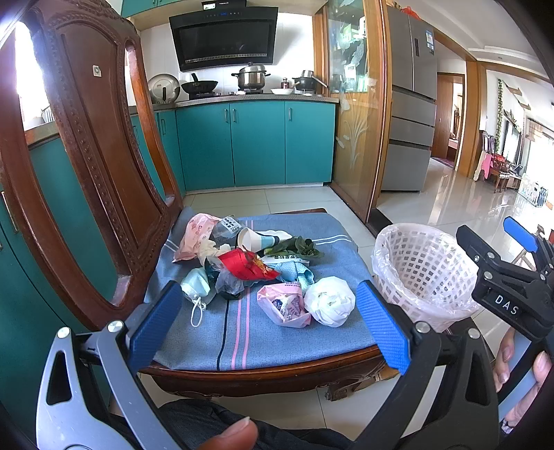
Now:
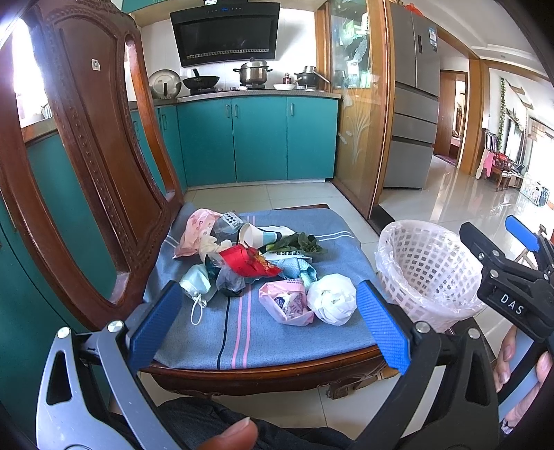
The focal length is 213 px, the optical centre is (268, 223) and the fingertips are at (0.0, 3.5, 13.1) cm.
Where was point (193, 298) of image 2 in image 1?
[192, 301]
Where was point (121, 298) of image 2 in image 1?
[123, 301]
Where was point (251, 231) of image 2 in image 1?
[249, 235]
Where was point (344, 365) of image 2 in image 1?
[342, 365]
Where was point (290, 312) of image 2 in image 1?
[288, 314]
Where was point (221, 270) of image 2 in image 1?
[220, 274]
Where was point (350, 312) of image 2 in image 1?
[346, 313]
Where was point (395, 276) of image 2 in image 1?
[391, 279]
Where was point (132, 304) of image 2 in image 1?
[133, 306]
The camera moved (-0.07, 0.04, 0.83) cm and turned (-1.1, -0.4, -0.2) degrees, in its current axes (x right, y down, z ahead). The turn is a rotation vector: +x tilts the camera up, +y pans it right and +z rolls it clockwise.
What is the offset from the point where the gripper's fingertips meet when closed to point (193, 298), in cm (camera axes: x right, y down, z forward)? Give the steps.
In image 1: (192, 301)
Lens distortion: small
Corrected for the turn = (192, 301) rotated by (1.1, 0.4, 0.2) degrees = (194, 296)
Parallax in y = 296 - 298 = -2 px, too small to triangulate
Depth by eye ≈ 30.2 cm
Right of the camera ≈ -11.6 cm
Down from the camera ≈ 11.7 cm
From the fingertips = (right, down, depth) - fingertips = (-11.6, 11.7, 30.2) - (0.0, 3.5, 13.1) = (-11.6, 8.2, 17.1) cm
Between the fingers? no
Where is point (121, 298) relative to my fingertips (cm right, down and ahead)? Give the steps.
In image 1: (123, 301)
Lens distortion: too large to triangulate
Depth by eye ≈ 22.0 cm
Right of the camera ≈ -19.3 cm
Down from the camera ≈ 9.9 cm
From the fingertips = (right, down, depth) - fingertips = (-19.3, 9.9, 22.0) - (0.0, 3.5, 13.1) = (-19.3, 6.4, 8.9) cm
Between the fingers? no
